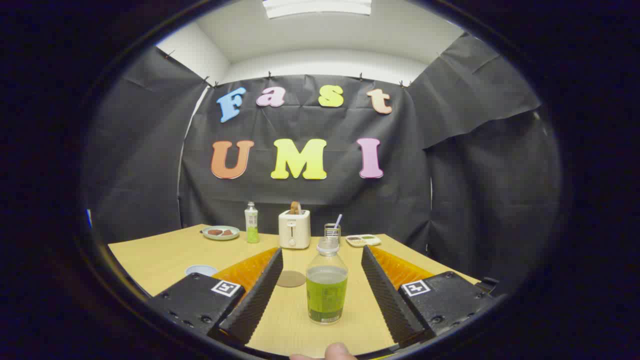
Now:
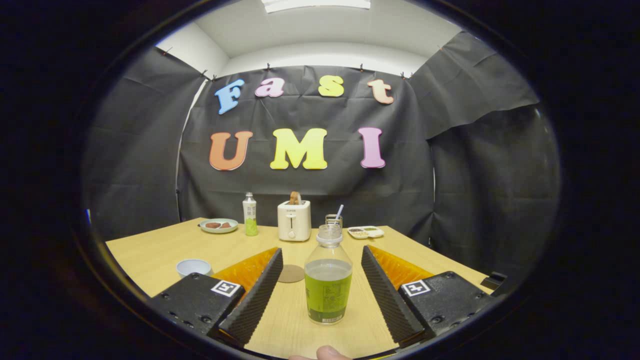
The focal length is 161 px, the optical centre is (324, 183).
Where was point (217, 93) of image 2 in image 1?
[219, 100]
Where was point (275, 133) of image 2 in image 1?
[276, 143]
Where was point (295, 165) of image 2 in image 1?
[295, 175]
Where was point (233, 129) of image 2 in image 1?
[235, 138]
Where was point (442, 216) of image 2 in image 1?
[439, 224]
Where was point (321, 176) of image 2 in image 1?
[321, 186]
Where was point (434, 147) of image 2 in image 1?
[431, 156]
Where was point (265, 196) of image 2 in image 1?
[266, 204]
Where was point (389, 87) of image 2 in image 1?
[388, 96]
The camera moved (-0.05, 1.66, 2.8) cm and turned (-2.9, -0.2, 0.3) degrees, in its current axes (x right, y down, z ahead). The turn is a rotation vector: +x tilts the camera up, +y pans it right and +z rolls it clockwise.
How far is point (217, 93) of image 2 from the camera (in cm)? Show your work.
Match in image 1: (219, 100)
Lens distortion: too large to triangulate
Depth by eye ≈ 91.6 cm
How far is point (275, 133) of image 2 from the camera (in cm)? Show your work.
Match in image 1: (276, 143)
Lens distortion: too large to triangulate
Depth by eye ≈ 92.0 cm
